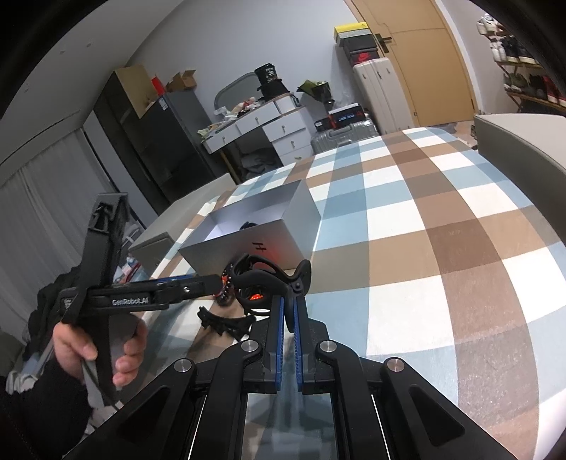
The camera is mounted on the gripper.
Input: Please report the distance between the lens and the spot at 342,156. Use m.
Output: 0.474 m
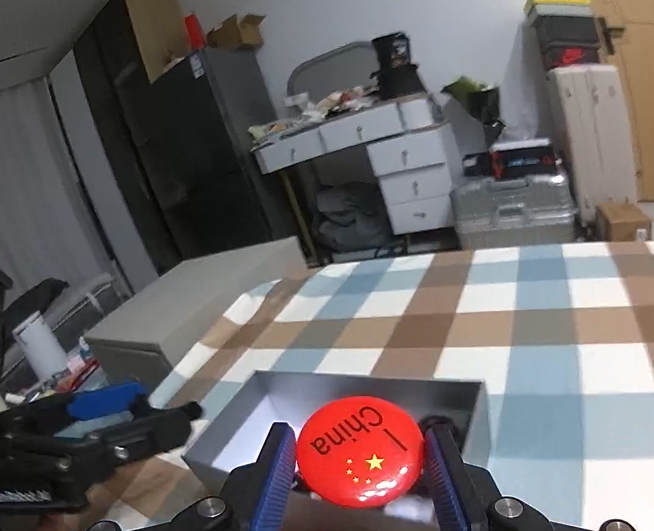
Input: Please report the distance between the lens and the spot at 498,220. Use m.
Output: 1.330 m
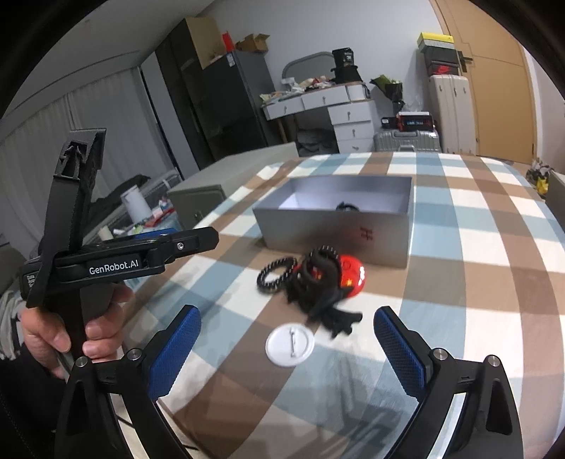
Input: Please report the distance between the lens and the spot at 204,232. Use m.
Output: 0.161 m
